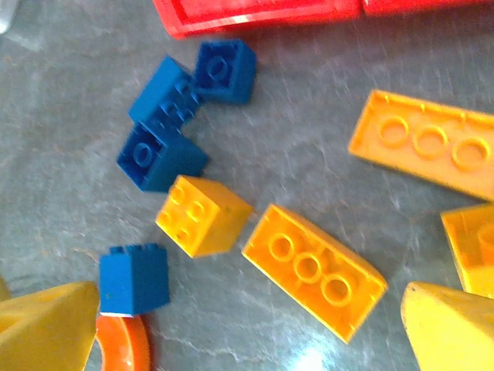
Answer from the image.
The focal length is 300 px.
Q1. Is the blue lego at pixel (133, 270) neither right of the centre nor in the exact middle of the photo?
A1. yes

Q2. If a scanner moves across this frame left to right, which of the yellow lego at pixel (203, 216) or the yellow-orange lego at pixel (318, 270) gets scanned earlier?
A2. the yellow lego

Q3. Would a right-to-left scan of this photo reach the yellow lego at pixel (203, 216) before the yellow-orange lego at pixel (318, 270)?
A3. no

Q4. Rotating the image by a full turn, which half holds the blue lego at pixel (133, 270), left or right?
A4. left

